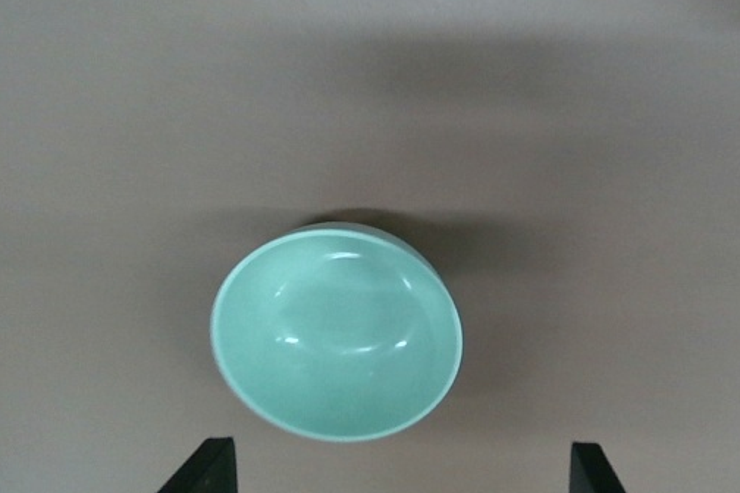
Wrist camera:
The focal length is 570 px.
<question>Where does the glossy pale sage-green round bowl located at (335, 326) sit, left or right, with respect to the gripper?</question>
<answer>Left for the glossy pale sage-green round bowl.</answer>
<question>Measured only along the gripper's pointing direction, how far away from the fingertips is the glossy pale sage-green round bowl?</question>
<answer>19.0 centimetres.</answer>
